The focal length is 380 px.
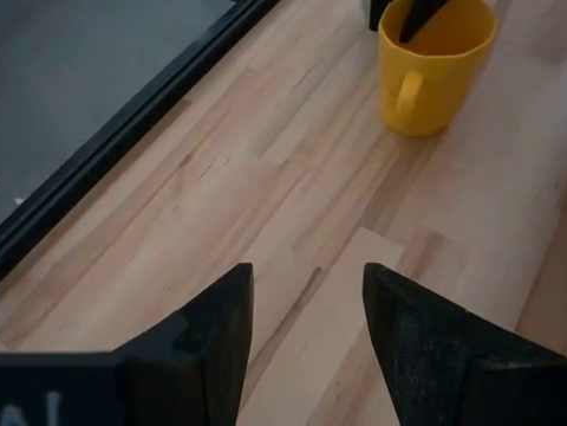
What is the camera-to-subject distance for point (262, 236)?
33.4 centimetres

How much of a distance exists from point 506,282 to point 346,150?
0.175 meters

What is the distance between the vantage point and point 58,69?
189.8 cm

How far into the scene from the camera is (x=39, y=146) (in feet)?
5.422

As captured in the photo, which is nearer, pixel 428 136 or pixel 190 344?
pixel 190 344

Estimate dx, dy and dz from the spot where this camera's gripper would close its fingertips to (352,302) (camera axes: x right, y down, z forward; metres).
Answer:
(0.044, 0.049, 0.186)

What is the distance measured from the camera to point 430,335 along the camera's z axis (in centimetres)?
7.0

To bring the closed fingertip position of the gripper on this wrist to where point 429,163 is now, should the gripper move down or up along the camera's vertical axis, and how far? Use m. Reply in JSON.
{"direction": "up", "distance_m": 0.065}

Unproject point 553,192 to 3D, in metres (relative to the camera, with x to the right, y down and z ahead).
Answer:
(0.228, -0.017, 0.323)

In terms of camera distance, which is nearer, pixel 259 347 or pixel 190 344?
pixel 190 344

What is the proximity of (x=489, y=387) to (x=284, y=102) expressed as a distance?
1.267 ft

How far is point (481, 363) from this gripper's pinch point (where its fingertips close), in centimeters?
5.7

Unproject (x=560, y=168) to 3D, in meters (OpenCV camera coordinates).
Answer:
(0.242, -0.039, 0.334)

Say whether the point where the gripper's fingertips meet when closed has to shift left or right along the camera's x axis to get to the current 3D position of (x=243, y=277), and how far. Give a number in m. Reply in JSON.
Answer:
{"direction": "left", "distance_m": 0.019}

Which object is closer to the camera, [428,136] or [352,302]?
[352,302]

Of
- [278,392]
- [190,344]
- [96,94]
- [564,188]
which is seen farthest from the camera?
[96,94]

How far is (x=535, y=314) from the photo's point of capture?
27.6 cm

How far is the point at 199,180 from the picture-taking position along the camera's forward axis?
1.221 feet

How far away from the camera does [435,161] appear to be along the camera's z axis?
0.353m

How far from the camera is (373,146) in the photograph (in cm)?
36.9

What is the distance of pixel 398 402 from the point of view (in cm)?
8.5

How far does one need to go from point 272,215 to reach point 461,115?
212 millimetres

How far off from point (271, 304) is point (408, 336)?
0.761 ft

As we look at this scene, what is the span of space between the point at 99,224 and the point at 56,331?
101mm

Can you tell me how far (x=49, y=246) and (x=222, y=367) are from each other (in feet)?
1.153

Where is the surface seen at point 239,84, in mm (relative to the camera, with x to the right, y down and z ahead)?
(-50, -145, 433)

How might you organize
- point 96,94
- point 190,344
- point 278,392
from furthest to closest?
point 96,94 > point 278,392 > point 190,344
